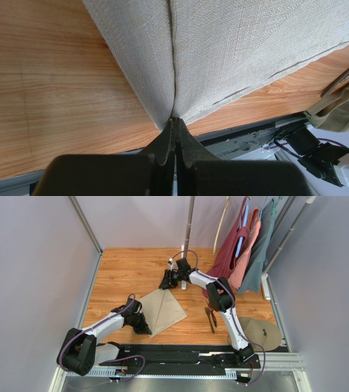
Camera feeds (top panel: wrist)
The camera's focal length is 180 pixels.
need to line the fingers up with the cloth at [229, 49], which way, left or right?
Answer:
From what I can see, right.
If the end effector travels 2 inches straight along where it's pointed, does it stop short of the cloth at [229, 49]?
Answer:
no
